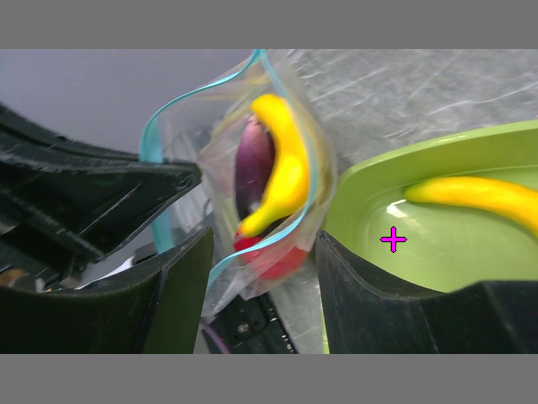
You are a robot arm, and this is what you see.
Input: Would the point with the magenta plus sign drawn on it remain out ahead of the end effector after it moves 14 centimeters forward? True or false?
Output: False.
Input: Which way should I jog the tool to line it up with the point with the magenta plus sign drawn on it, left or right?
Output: Right.
